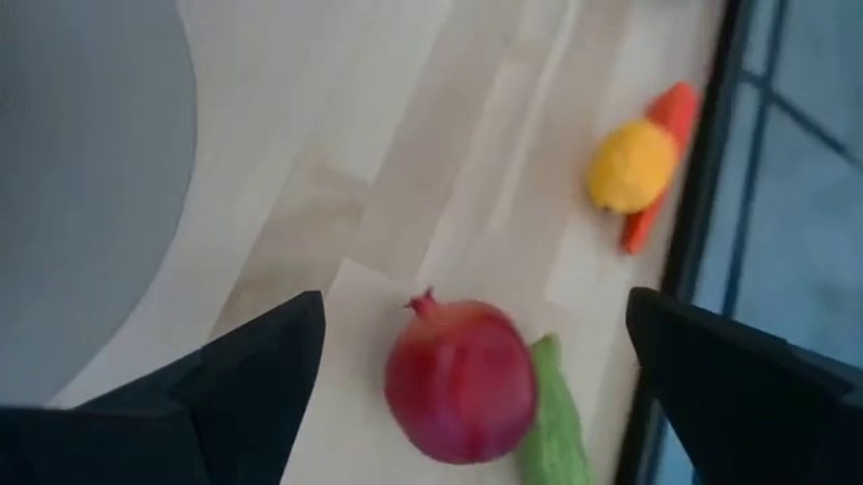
**If I nudge the red fruit located at [460, 390] closer to the lemon located at [630, 174], which way does it travel in the photo, left or right?**
Right

**Which direction should the red fruit located at [460, 390] be nudged, left or right, to bring it sideways toward the lemon located at [630, 174] in the picture?**
Right

**If a depth map placed the red fruit located at [460, 390] at the distance where the lemon located at [630, 174] really is, would the mapped distance for the red fruit located at [460, 390] be too low or too high?**
Too high

